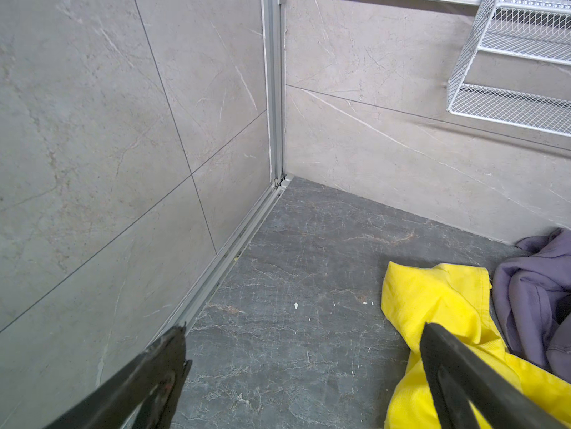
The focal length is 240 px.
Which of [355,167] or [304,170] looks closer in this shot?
[355,167]

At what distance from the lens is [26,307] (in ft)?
0.908

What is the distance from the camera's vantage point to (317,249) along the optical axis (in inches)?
20.72

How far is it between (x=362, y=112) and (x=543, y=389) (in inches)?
20.65

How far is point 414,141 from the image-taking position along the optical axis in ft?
1.649

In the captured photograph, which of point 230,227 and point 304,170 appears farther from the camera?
point 304,170

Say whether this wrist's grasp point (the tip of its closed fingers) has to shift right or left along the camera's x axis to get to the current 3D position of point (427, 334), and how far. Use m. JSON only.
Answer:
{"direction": "right", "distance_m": 0.046}

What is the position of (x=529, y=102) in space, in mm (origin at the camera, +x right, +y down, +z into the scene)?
(393, -168, 345)

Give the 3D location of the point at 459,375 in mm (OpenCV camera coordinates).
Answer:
(52, 45, 69)

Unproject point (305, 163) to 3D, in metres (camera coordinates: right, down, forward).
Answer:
(0.061, -0.138, 0.676)

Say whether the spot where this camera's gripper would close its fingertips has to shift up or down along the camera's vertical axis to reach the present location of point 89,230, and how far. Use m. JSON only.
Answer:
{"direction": "up", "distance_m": 0.030}

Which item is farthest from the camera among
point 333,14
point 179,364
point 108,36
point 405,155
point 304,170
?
point 304,170

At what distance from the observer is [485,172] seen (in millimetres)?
475

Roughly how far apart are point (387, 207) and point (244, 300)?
16.04 inches

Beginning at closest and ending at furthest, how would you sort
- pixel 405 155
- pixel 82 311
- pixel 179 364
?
1. pixel 179 364
2. pixel 82 311
3. pixel 405 155

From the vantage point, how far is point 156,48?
0.300 meters

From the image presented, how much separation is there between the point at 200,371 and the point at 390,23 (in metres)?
0.627

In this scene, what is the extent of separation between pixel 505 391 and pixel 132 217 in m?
0.398

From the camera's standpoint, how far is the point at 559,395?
30.2 cm

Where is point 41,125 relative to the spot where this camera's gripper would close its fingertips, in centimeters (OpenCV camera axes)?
(-23.0, -12.3, 13.9)

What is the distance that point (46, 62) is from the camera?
0.223m

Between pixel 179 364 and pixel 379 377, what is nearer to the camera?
pixel 179 364

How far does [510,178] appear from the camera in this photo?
45.9 centimetres

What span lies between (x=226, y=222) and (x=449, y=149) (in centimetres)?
51.9

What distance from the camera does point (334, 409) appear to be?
34.9cm

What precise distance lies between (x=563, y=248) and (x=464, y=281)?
0.228m

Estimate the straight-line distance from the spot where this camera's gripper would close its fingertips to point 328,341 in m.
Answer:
0.352
